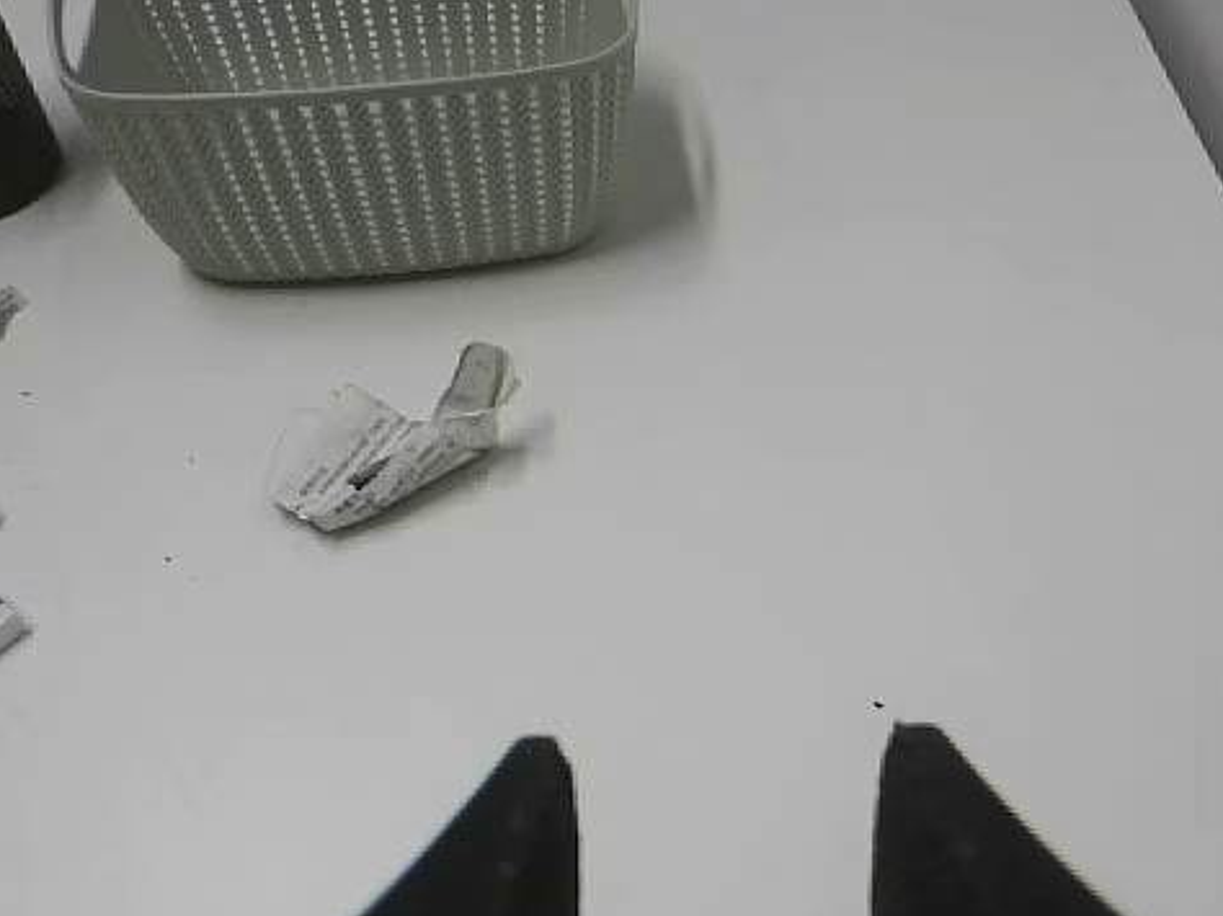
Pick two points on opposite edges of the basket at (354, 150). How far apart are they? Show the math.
Actual size ~ 18.2 cm
Edges: (96, 140), (615, 140)
Size in the image = 615 - 96 = 519 px
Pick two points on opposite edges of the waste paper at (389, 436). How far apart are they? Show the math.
Actual size ~ 9.2 cm
Edges: (274, 502), (512, 367)
Size in the image = sqrt((512 - 274)**2 + (502 - 367)**2) = 274 px
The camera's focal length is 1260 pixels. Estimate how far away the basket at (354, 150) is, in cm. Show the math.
Depth = focal length * actual size / size in the image = 1260 * 18.2 / 519 = 44.2 cm
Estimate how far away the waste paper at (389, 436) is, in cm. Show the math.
Depth = focal length * actual size / size in the image = 1260 * 9.2 / 274 = 42.3 cm
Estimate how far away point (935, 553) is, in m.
0.43
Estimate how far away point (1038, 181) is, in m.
0.56
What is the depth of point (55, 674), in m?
0.39
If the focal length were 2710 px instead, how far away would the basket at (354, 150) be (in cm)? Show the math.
Depth = focal length * actual size / size in the image = 2710 * 18.2 / 519 = 95.0 cm
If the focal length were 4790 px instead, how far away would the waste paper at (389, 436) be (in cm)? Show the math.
Depth = focal length * actual size / size in the image = 4790 * 9.2 / 274 = 160.8 cm
